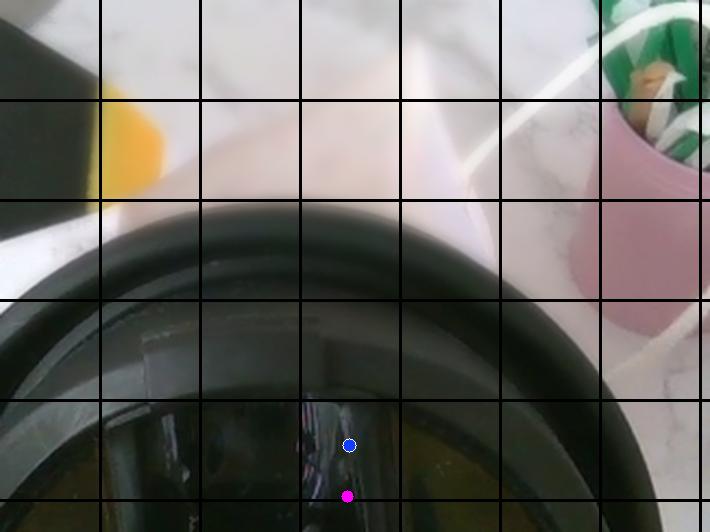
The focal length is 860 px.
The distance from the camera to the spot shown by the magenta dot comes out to 3.1 inches.
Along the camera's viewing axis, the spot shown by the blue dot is 3.1 inches out.
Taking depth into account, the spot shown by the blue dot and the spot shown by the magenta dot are 0.2 inches apart.
